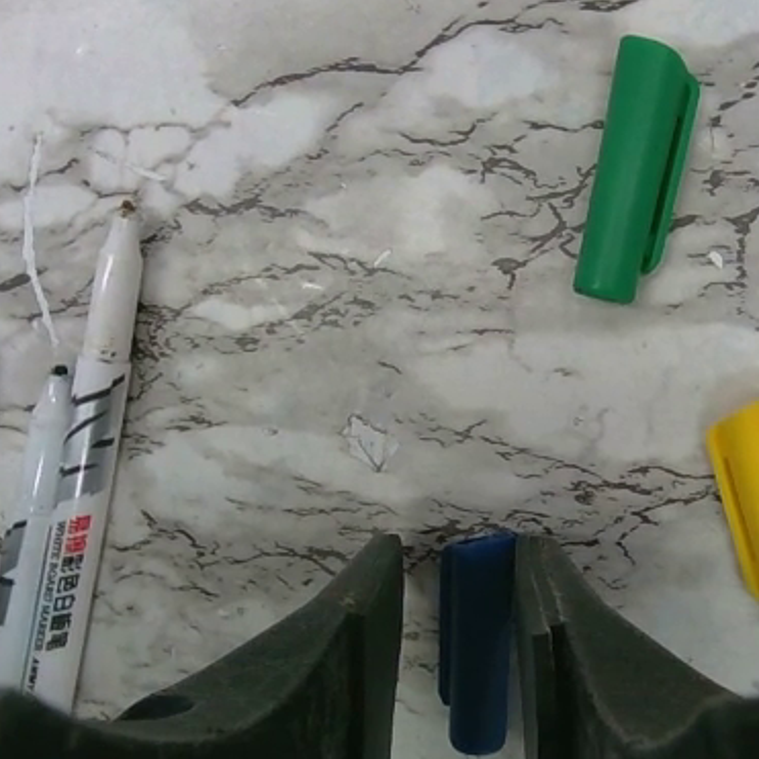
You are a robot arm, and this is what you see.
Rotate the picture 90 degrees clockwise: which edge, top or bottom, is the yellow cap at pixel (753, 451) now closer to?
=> Bottom
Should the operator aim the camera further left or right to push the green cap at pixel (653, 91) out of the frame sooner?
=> Left
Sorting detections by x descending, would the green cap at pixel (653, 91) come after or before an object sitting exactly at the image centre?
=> Before
